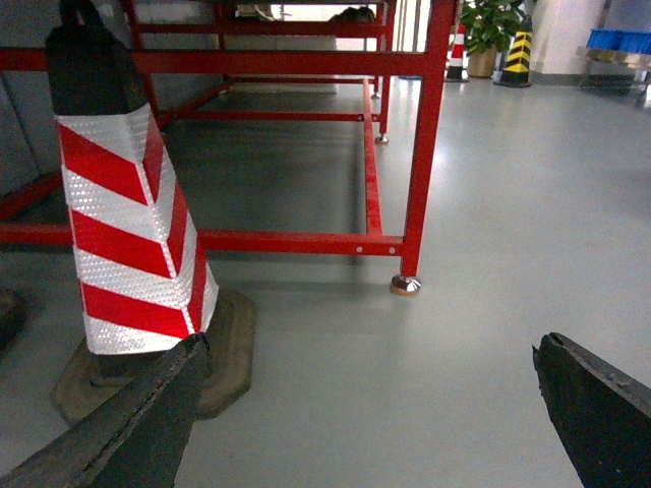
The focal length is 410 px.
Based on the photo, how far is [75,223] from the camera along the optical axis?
2.062 feet

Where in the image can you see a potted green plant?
(488, 26)

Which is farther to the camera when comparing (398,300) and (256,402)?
(398,300)

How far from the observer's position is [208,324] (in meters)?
0.813

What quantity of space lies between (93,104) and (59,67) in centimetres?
5.7

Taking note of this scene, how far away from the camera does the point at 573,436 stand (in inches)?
3.37

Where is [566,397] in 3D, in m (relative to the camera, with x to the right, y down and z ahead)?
(0.050, 0.031, 0.086)

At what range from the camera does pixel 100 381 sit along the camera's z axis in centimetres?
75.2

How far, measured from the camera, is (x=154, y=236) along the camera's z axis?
65.6cm

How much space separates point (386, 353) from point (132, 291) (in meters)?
0.518

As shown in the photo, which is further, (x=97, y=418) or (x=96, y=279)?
(x=96, y=279)

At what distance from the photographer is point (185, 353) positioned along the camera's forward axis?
0.091 meters

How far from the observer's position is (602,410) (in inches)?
2.99

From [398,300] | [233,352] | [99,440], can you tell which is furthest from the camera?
[398,300]

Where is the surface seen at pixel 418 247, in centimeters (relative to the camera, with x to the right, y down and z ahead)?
(21.3, -1.4, 100.3)

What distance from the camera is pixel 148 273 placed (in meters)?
0.680

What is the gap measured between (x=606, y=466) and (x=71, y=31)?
2.354ft

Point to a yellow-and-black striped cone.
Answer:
(519, 57)

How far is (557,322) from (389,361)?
436 millimetres
